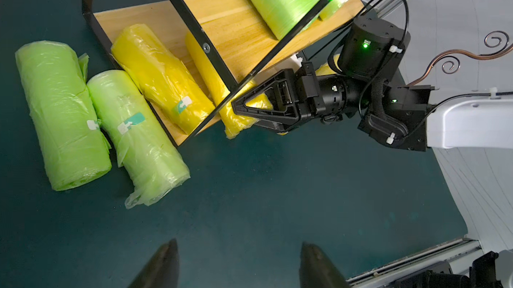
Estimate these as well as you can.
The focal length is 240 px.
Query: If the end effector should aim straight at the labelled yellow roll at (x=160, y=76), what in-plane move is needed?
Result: 90 mm to the left / 6 mm up
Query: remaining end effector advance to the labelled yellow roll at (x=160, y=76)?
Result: roughly 204 mm
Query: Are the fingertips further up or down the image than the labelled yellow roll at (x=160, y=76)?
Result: down
